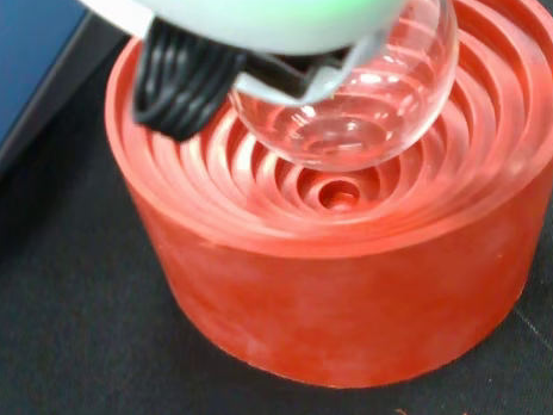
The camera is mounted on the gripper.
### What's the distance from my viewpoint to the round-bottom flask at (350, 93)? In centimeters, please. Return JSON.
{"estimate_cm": 13.6}

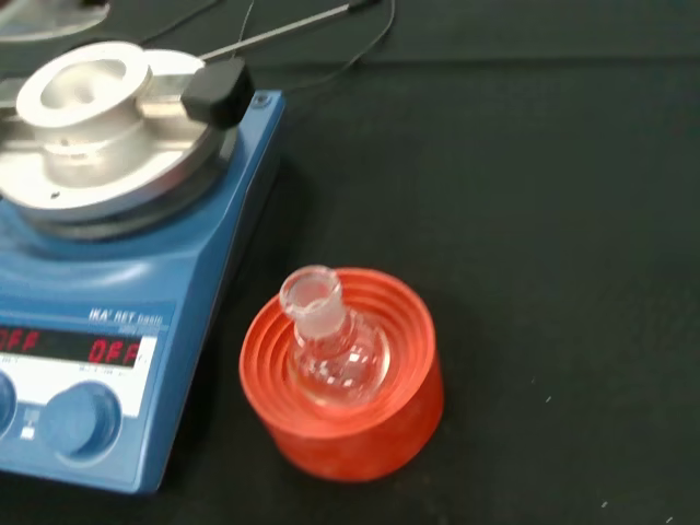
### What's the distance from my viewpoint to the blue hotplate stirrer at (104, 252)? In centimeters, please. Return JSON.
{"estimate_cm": 36.7}

